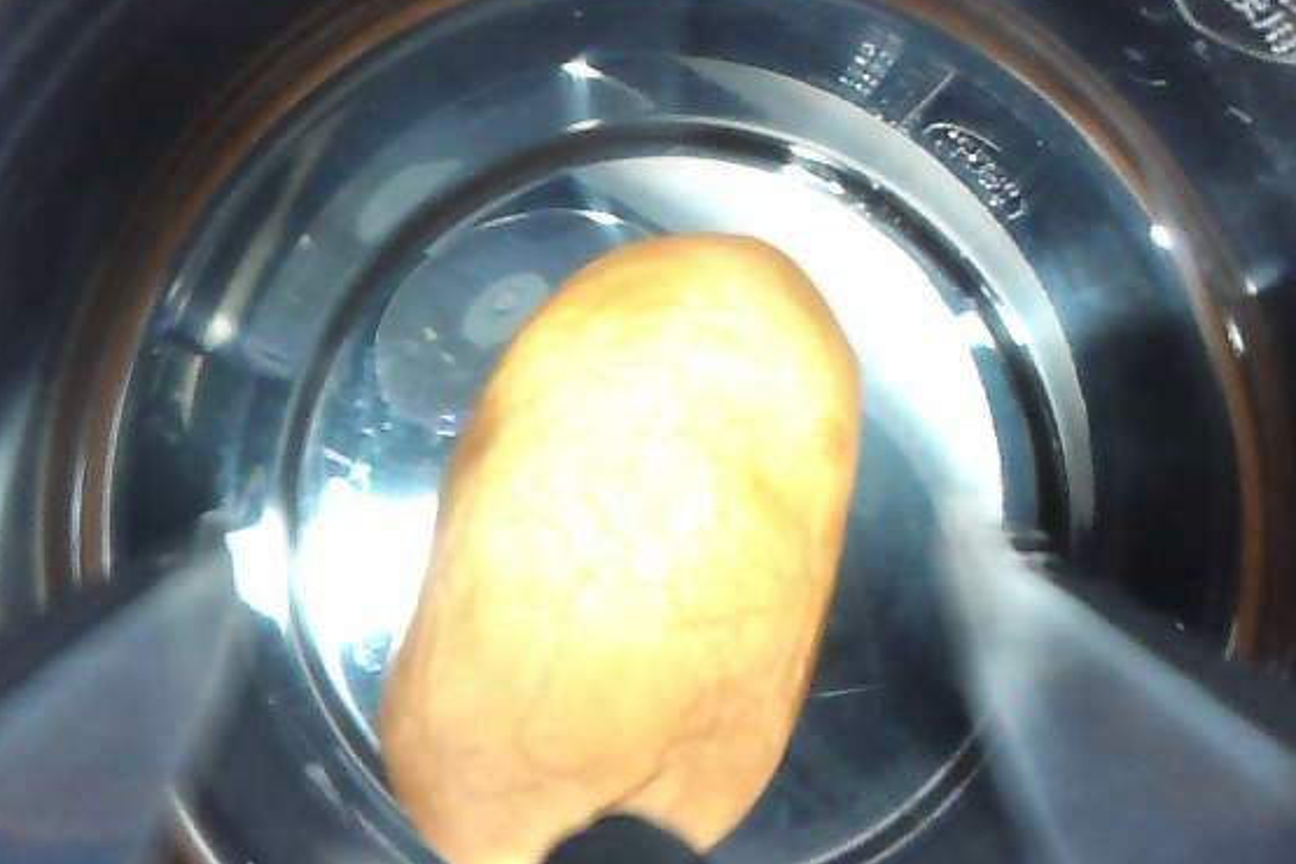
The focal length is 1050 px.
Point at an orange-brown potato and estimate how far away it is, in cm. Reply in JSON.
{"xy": [633, 575], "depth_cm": 11.6}
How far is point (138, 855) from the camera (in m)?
0.10
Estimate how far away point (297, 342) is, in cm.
18.3
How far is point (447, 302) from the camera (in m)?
0.19
